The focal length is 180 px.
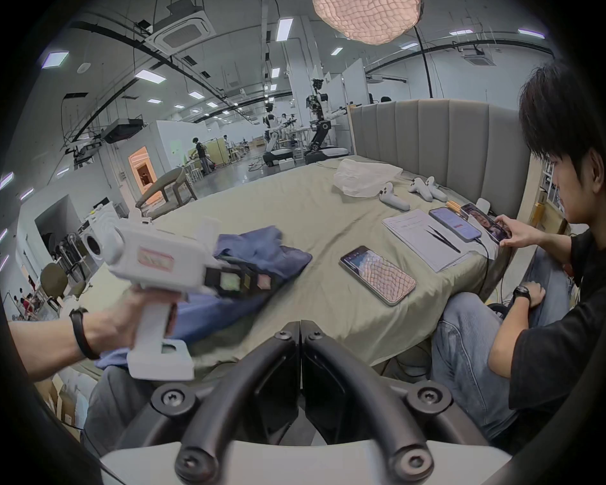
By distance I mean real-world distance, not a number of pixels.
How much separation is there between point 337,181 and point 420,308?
0.550 m

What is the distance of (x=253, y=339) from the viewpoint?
26.1 centimetres

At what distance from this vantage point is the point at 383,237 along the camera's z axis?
40.6cm

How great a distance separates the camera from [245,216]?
0.665 m

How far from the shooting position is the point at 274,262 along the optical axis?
0.362m

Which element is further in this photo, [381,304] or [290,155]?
[290,155]

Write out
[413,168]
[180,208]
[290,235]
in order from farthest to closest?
[180,208] > [413,168] > [290,235]

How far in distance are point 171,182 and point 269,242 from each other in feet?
6.509

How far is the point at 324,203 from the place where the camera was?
2.016ft

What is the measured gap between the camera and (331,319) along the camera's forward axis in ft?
0.887

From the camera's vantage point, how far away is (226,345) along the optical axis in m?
0.255

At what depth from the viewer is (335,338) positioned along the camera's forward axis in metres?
0.244

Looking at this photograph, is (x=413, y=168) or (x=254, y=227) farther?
(x=413, y=168)

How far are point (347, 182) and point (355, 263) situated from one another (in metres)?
0.369

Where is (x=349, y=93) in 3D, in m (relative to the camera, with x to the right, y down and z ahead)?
(0.828, -2.687, 2.489)

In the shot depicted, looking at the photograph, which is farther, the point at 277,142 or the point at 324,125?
the point at 277,142

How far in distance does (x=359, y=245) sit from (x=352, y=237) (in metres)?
0.034

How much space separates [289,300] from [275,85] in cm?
831.0

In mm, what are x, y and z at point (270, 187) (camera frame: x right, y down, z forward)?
(-170, -292, 922)

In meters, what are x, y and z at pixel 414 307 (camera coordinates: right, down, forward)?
(0.188, 0.109, 0.257)

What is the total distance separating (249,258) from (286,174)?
0.815 meters

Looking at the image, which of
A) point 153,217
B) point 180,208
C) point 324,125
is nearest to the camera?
point 180,208

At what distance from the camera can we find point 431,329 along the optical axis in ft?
0.902
